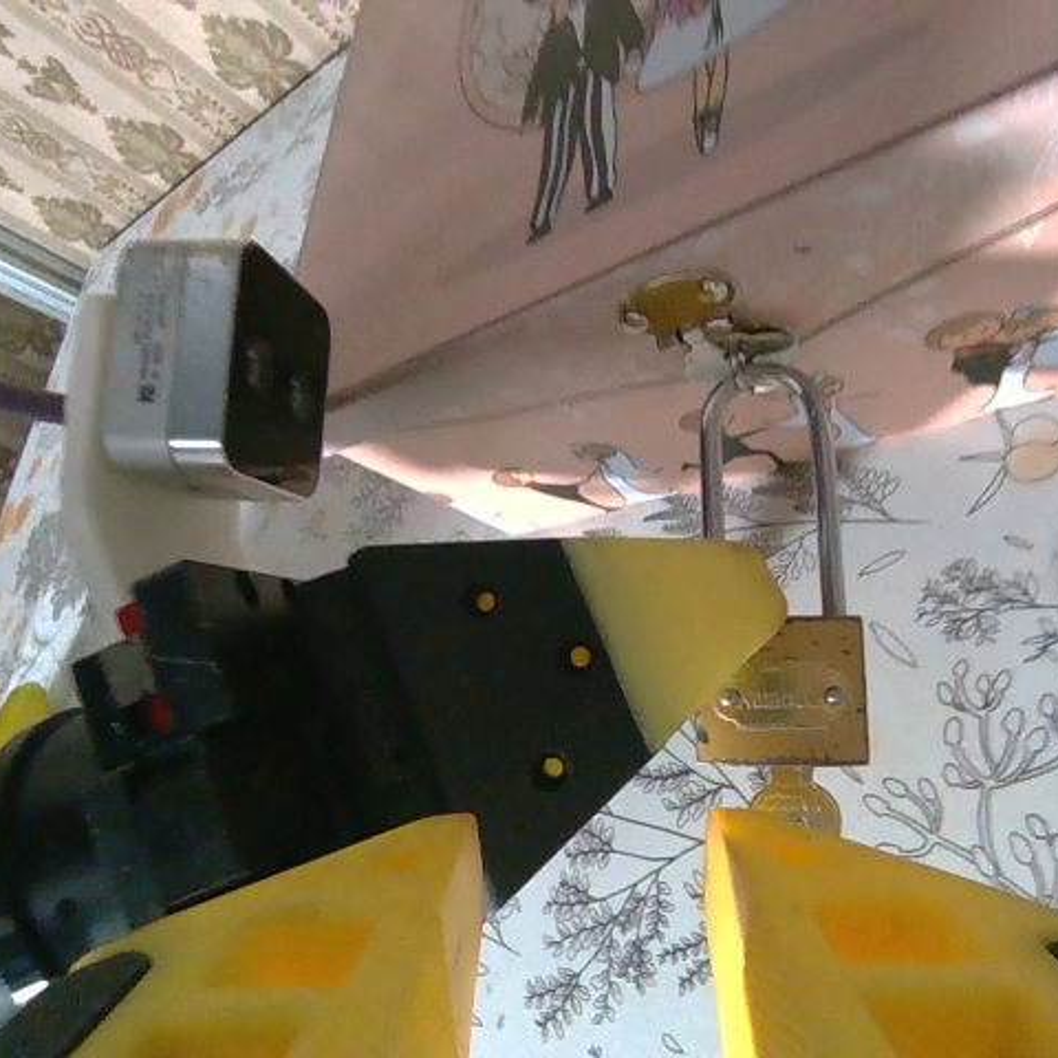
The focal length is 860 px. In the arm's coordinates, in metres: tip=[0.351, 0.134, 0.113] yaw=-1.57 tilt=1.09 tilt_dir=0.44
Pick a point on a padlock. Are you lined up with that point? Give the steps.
Padlock: pixel (785, 688)
Going straight down, the gripper lands at: (930, 905)
Gap right in the image ~ -0.002 m
Gap up in the image ~ 0.033 m
Image right, in the arm's axes = (cos(yaw), sin(yaw)) = (cos(-1.57), sin(-1.57)) = (0.001, -1.000)
Image up, in the arm's axes = (-sin(yaw), cos(yaw)) = (1.000, 0.001)
Move = gap right * image right + gap up * image up = -0.002 * (0.001, -1.000) + 0.033 * (1.000, 0.001) = (0.033, 0.002) m
Goal = tip + move = (0.351, 0.134) + (0.033, 0.002) = (0.384, 0.136) m
Distance to move = sqrt(0.033**2 + 0.002**2) = 0.033 m
Lined up (within 0.02 m)? 0.033 >= 0.02, so no
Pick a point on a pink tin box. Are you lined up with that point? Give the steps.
Pink tin box: pixel (752, 133)
Going straight down, the gripper lands at: (930, 905)
Gap right in the image ~ 0.026 m, after correcting for the viewing angle (in raw pixels, the point is left of the landing spot)
Gap up in the image ~ 0.109 m
Image right, in the arm's axes = (cos(yaw), sin(yaw)) = (cos(-1.57), sin(-1.57)) = (0.001, -1.000)
Image up, in the arm's axes = (-sin(yaw), cos(yaw)) = (1.000, 0.001)
Move = gap right * image right + gap up * image up = 0.026 * (0.001, -1.000) + 0.109 * (1.000, 0.001) = (0.109, -0.026) m
Goal = tip + move = (0.351, 0.134) + (0.109, -0.026) = (0.460, 0.108) m
Distance to move = sqrt(0.109**2 + (-0.026)**2) = 0.112 m
Lined up (within 0.02 m)? 0.112 >= 0.02, so no
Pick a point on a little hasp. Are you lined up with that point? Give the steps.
Little hasp: pixel (677, 298)
Going straight down, the gripper lands at: (930, 905)
Gap right in the image ~ 0.003 m
Gap up in the image ~ 0.095 m
Image right, in the arm's axes = (cos(yaw), sin(yaw)) = (cos(-1.57), sin(-1.57)) = (0.001, -1.000)
Image up, in the arm's axes = (-sin(yaw), cos(yaw)) = (1.000, 0.001)
Move = gap right * image right + gap up * image up = 0.003 * (0.001, -1.000) + 0.095 * (1.000, 0.001) = (0.095, -0.003) m
Goal = tip + move = (0.351, 0.134) + (0.095, -0.003) = (0.446, 0.131) m
Distance to move = sqrt(0.095**2 + (-0.003)**2) = 0.095 m
Lined up (within 0.02 m)? 0.095 >= 0.02, so no
